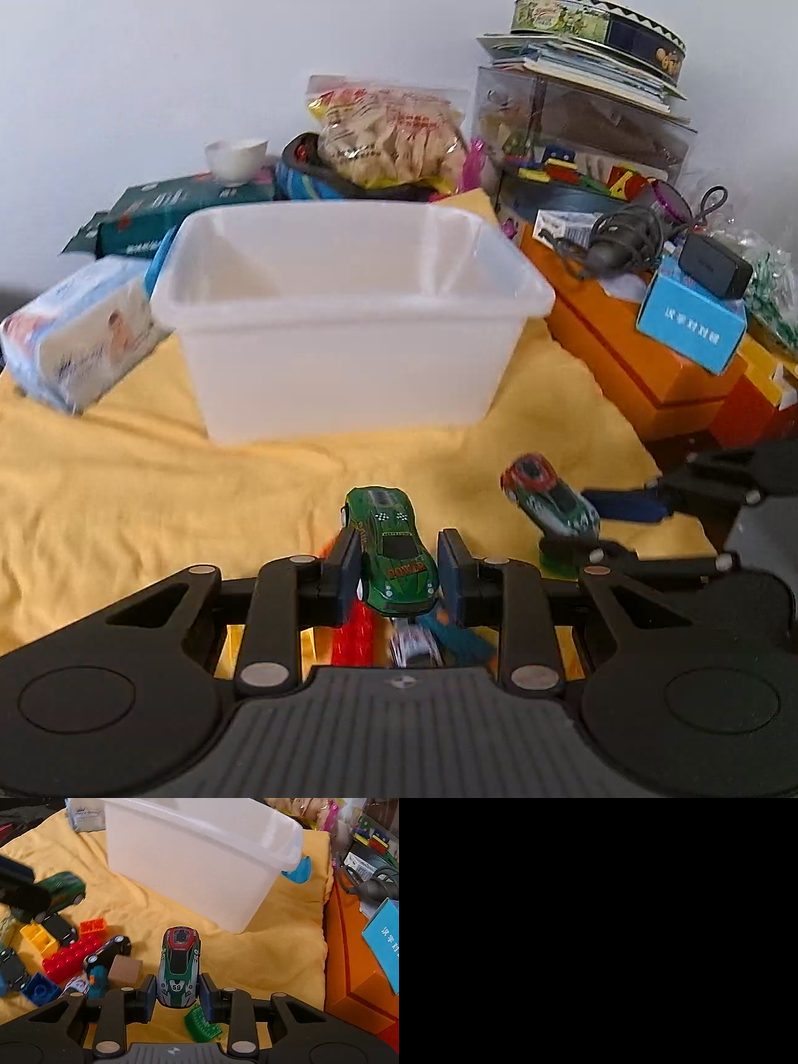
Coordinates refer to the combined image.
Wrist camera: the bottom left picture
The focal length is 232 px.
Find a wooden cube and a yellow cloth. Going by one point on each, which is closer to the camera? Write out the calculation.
Wooden cube: at (125, 973), depth ≈ 22.1 cm
Yellow cloth: at (258, 946), depth ≈ 30.3 cm
Comparison: 22.1 < 30.3
Closer to the camera: wooden cube
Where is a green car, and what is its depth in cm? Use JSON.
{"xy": [62, 891], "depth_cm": 14.5}
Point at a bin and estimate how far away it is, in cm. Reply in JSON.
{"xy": [196, 856], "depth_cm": 26.3}
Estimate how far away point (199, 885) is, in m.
0.293
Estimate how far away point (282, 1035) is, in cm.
6.3
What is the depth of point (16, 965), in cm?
20.8
